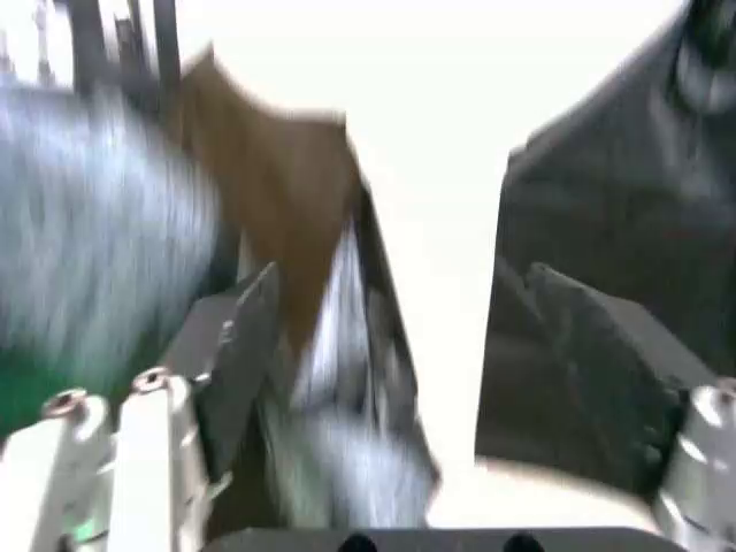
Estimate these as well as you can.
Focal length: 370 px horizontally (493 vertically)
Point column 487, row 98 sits four hundred eleven millimetres from the camera.
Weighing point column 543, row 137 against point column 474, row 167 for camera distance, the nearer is point column 543, row 137.
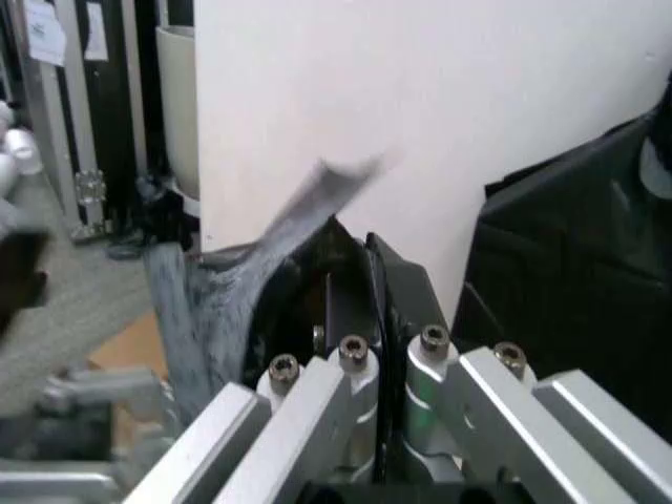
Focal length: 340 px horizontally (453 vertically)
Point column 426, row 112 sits four hundred fifty-five millimetres from the camera.
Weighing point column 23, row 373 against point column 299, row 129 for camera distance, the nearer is point column 299, row 129.
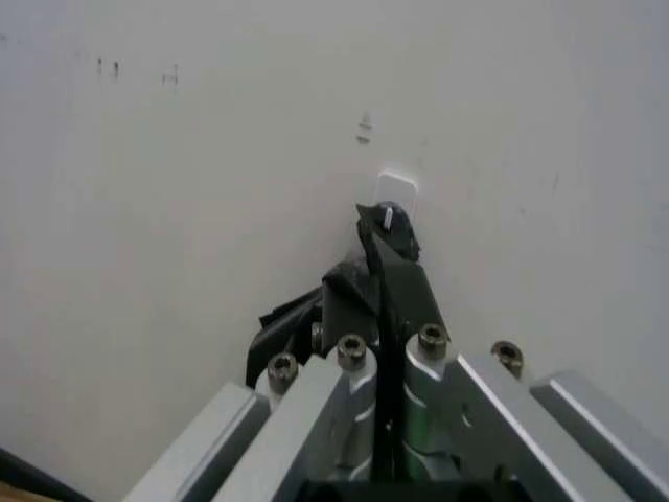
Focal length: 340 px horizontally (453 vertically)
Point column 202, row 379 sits five hundred forty-four millimetres from the camera.
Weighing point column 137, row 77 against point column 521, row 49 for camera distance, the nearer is point column 521, row 49.
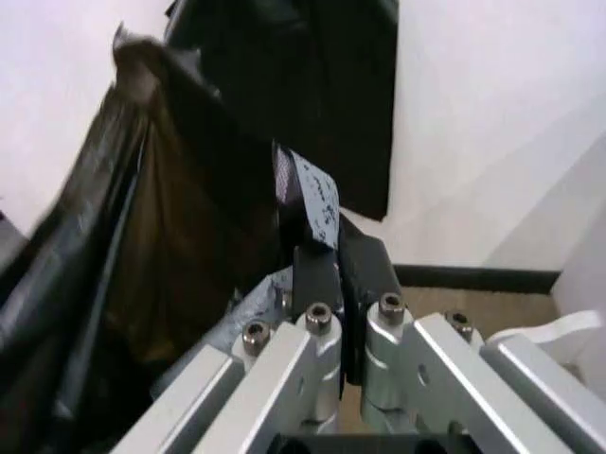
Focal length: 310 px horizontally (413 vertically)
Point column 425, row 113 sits four hundred forty-nine millimetres from the camera.
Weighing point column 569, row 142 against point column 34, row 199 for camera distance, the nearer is point column 569, row 142.
